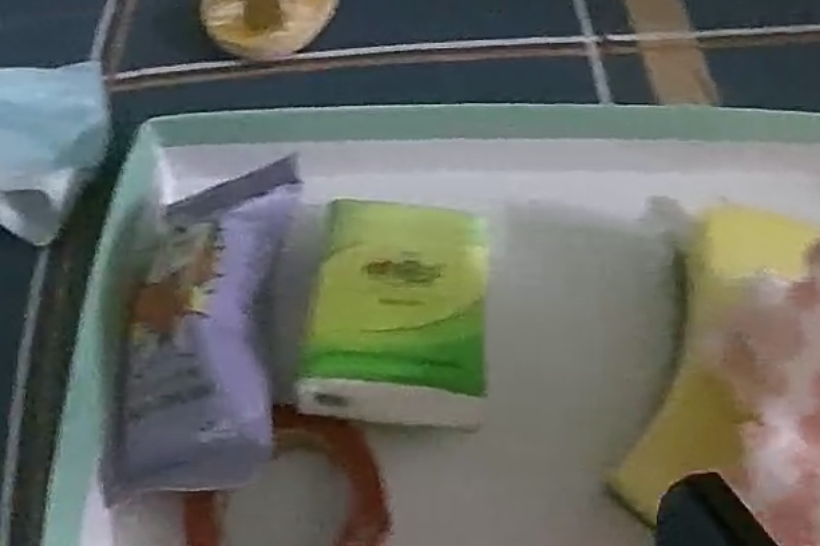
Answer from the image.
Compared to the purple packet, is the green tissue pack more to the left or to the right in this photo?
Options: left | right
right
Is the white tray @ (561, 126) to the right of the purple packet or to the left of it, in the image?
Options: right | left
right
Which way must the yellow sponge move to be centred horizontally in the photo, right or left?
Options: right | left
left
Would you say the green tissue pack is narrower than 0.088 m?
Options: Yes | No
Yes
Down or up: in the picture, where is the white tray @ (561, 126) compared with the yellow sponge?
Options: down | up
up
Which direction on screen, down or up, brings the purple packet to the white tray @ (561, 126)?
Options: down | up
up
